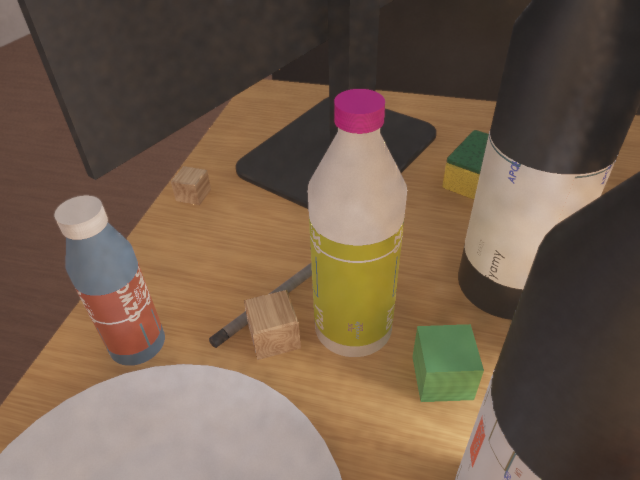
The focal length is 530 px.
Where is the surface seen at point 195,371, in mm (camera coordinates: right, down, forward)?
(-95, 100, 403)

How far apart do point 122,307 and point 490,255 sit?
28.7 centimetres

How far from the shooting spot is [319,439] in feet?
1.182

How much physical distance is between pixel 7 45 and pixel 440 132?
294.5 cm

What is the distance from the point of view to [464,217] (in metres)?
0.556

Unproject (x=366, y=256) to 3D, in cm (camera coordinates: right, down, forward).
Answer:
(3.1, 1.1, 35.4)

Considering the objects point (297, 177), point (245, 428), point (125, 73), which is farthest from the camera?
point (297, 177)

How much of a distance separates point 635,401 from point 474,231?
287mm

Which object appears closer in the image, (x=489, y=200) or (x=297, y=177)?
(x=489, y=200)

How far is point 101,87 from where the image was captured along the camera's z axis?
34.3cm

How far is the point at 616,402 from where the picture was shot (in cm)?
15.9

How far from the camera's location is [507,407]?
21.3 cm

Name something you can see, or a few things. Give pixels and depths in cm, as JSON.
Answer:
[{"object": "bottle", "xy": [356, 230], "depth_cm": 33.7}, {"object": "monitor", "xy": [200, 64], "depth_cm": 40.5}]

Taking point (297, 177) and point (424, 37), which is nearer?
point (297, 177)

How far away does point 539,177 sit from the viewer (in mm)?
358

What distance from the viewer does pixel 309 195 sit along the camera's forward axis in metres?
0.350

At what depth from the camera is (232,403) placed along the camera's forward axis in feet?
1.278

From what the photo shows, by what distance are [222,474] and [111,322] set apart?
0.449 feet
